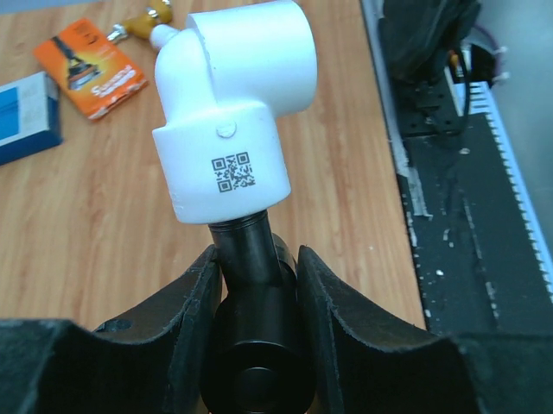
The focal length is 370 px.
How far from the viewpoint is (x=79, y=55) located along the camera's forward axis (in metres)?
0.54

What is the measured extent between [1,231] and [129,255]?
18.0cm

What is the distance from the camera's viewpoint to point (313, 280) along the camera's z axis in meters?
0.11

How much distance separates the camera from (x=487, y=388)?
0.03 meters

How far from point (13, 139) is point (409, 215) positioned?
50.3 cm

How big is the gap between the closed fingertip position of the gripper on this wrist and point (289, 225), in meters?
0.28

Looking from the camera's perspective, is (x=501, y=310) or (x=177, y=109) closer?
(x=177, y=109)

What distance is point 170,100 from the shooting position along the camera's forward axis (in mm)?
104

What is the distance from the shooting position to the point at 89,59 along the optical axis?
0.54 meters

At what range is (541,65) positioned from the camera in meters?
0.48

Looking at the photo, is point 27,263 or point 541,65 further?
point 541,65

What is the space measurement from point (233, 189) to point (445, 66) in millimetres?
478

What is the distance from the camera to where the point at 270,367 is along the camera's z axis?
0.202ft

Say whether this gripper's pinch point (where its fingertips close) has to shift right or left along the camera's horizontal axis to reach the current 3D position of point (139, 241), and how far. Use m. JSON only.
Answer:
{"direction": "left", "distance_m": 0.153}

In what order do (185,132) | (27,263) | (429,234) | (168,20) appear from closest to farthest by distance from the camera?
(185,132) < (429,234) < (27,263) < (168,20)

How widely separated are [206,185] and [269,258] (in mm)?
33

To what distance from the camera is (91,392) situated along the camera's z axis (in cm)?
3.0

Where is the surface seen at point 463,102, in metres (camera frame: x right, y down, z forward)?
(0.228, -0.128, 0.464)

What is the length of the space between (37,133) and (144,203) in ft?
0.58

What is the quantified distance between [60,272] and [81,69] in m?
0.30

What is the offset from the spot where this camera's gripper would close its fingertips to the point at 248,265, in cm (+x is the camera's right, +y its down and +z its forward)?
(-0.2, -0.1, -3.4)

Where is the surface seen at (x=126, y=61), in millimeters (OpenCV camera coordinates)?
(-214, -208, 525)

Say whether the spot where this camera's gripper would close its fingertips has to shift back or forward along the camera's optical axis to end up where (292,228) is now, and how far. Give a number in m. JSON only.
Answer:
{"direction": "forward", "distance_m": 0.273}

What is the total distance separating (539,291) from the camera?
365mm

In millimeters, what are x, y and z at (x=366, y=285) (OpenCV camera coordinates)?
(93, 81, 388)

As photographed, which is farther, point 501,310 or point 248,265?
point 501,310

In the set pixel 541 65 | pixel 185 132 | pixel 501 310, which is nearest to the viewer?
pixel 185 132
